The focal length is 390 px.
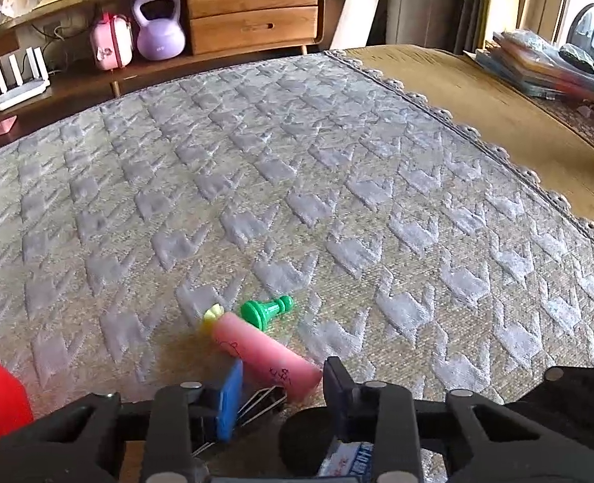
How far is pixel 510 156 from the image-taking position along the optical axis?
1.014 ft

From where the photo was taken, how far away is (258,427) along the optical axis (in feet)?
0.496

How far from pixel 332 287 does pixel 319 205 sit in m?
0.065

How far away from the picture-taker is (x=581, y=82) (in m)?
0.414

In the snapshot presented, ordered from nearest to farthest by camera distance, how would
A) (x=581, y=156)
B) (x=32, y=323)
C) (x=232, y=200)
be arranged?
(x=32, y=323)
(x=232, y=200)
(x=581, y=156)

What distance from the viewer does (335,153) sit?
0.957 ft

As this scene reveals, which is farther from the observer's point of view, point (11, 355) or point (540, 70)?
point (540, 70)

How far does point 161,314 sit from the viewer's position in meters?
0.191

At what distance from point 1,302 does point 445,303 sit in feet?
0.852

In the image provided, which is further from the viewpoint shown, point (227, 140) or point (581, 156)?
point (581, 156)

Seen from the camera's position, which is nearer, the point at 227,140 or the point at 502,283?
the point at 502,283

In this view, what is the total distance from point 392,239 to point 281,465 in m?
0.144

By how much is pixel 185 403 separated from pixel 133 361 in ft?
0.336

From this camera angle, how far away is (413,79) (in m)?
0.406

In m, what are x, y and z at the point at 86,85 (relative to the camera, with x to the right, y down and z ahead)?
(-0.768, -0.595, 1.232)

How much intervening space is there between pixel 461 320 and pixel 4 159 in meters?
0.375

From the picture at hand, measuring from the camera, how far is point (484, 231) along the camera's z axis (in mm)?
240

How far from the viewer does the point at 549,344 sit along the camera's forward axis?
0.180m

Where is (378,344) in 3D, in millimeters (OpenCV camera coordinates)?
(39, 49, 182)

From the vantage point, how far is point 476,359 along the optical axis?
0.577 ft

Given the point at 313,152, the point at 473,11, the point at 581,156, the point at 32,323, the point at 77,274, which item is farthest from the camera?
the point at 473,11

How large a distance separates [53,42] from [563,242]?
5.914 feet

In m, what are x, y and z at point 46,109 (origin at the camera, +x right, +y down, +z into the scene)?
(-1.077, -0.600, 1.394)
